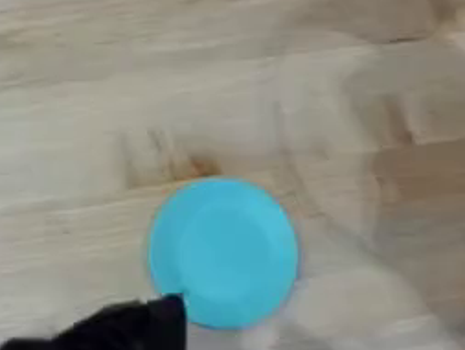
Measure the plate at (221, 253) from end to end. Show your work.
Physical size ≈ 11.4 cm
Opposite edges: (223, 179), (223, 328)
Apparent size = 328 - 179 = 149 px
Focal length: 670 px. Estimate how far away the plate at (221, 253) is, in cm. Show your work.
Depth = focal length * physical size / apparent size = 670 * 11.4 / 149 = 51.3 cm
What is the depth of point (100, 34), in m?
0.530
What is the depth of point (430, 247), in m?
0.537
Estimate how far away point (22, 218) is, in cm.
50.3
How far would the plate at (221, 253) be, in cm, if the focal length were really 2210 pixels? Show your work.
Depth = focal length * physical size / apparent size = 2210 * 11.4 / 149 = 169.1 cm
